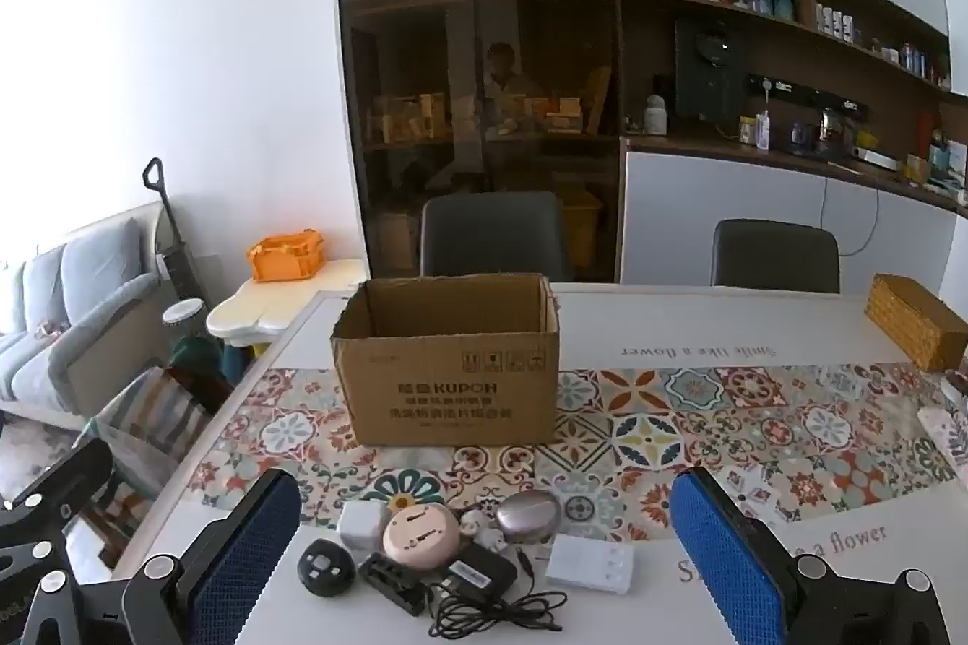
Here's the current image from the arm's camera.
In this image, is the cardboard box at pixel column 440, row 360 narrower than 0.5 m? Yes
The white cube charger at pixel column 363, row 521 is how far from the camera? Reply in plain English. The white cube charger at pixel column 363, row 521 sits 0.39 m from the camera.
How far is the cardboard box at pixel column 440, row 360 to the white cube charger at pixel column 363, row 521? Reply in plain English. The direct distance between the cardboard box at pixel column 440, row 360 and the white cube charger at pixel column 363, row 521 works out to 0.17 m.
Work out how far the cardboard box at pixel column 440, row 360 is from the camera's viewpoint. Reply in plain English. The photo places the cardboard box at pixel column 440, row 360 at a depth of 0.44 m.
